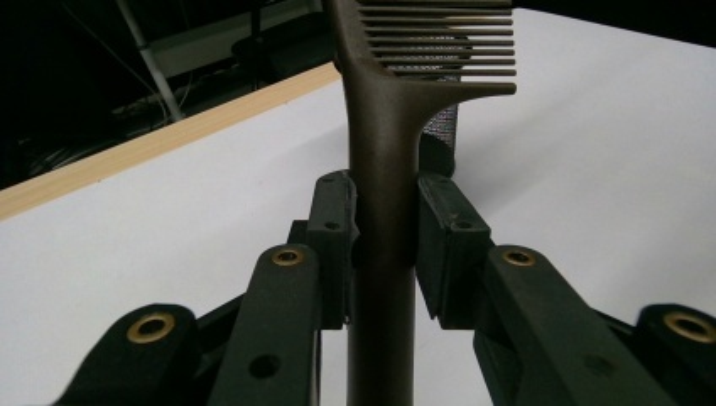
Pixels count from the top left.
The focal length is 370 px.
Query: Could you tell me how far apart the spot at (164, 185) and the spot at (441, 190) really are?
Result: 30.6 centimetres
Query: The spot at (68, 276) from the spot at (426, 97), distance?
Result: 29.5 centimetres
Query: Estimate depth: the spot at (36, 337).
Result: 22.7 centimetres
